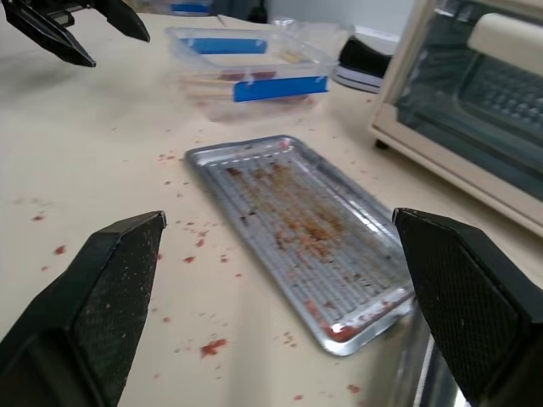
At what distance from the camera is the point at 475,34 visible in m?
0.290

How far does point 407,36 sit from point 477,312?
0.366 meters

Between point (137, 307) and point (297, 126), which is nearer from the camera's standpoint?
point (137, 307)

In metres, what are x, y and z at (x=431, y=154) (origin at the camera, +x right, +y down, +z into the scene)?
(0.182, -0.053, 0.368)

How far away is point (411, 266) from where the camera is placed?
93 millimetres

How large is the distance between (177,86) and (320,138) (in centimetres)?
21.1

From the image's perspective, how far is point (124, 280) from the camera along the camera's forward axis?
0.240 ft

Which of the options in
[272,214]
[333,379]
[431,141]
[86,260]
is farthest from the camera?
[431,141]

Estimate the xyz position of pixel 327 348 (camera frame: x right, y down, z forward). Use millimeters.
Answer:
(35, 86, 195)

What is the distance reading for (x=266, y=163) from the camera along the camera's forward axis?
344mm

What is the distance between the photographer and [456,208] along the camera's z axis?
0.349 m

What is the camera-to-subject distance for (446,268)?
76 millimetres

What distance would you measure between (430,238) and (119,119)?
0.356 metres

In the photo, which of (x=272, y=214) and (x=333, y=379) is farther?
(x=272, y=214)

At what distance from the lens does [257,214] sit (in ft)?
0.915

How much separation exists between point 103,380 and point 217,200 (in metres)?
0.222

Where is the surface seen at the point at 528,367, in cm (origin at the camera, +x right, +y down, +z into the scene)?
(4.5, 2.8, 5.6)

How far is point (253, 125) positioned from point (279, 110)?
0.069 m

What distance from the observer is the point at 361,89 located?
595 millimetres

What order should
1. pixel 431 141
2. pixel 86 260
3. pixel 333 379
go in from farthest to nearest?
pixel 431 141, pixel 333 379, pixel 86 260

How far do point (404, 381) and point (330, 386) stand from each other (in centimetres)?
4.2

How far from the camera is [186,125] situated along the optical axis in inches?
15.04
